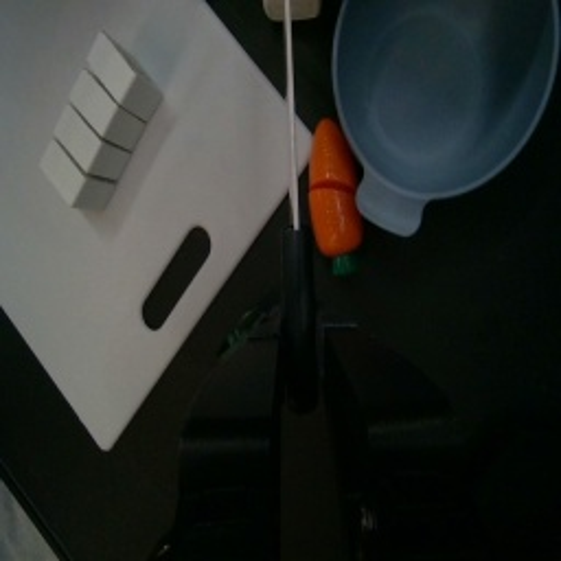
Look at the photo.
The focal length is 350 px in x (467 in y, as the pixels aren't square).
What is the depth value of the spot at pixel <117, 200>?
around 28.6 cm
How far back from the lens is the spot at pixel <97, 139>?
around 24.8 cm
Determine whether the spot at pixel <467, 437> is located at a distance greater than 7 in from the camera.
yes
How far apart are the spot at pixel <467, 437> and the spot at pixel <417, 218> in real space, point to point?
around 13.9 cm
